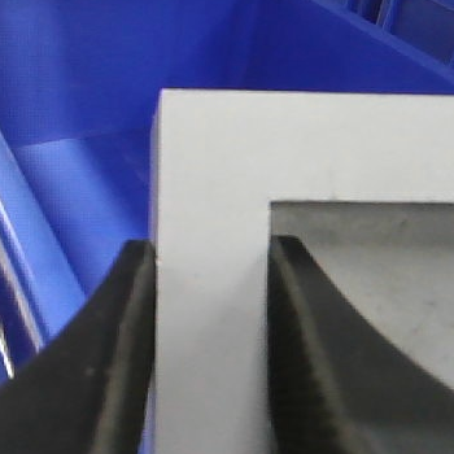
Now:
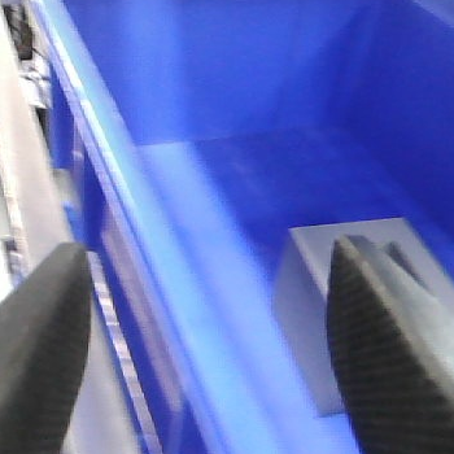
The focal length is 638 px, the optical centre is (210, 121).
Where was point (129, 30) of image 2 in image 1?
[3, 21]
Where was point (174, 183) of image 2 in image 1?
[63, 178]
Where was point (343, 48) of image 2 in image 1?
[227, 38]
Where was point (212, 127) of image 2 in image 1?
[101, 123]
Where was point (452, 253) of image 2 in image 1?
hidden
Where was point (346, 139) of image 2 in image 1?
hidden
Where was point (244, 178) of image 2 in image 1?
[136, 169]
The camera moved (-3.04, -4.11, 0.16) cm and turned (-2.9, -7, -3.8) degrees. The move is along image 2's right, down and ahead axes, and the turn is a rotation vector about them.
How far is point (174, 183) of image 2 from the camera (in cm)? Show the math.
In image 1: (63, 178)
Lens distortion: small
Corrected for the turn = (63, 178) rotated by (2.9, 7, 3.8) degrees = (141, 138)
Disparity in y = 138 - 183 = -45 px
Pixels from centre = 138 - 121 = 17 px
Depth = (focal length * move down - pixels from centre * move ahead) / disparity = (638 * (-4.11) - 17 * 0.16) / (-45) = (-2622.18 - 2.72) / (-45) = -2624.9 / (-45) = 58.3 cm
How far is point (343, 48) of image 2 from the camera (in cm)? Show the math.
In image 1: (227, 38)
Lens distortion: small
Corrected for the turn = (227, 38) rotated by (2.9, 7, 3.8) degrees = (313, 8)
Disparity in y = 8 - 48 = -40 px
Pixels from centre = 8 - 121 = -113 px
Depth = (focal length * move down - pixels from centre * move ahead) / disparity = (638 * (-4.11) - (-113) * 0.16) / (-40) = (-2622.18 - (-18.08)) / (-40) = -2604.1 / (-40) = 65.1 cm
